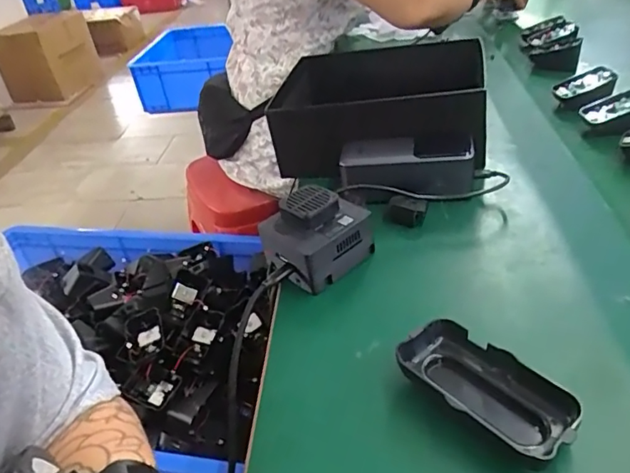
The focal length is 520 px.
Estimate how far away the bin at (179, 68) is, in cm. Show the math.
Endpoints: (127, 65), (224, 65)
Actual size ≈ 29.5 cm
Size in pixels = 224 - 127 = 97 px
Depth = focal length · actual size / size in pixels = 520 · 29.5 / 97 = 158.1 cm
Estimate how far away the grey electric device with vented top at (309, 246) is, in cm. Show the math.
Endpoints: (359, 206), (292, 282)
Actual size ≈ 8.9 cm
Size in pixels = √((359 - 292)² + (282 - 206)²) = 101 px
Depth = focal length · actual size / size in pixels = 520 · 8.9 / 101 = 45.8 cm
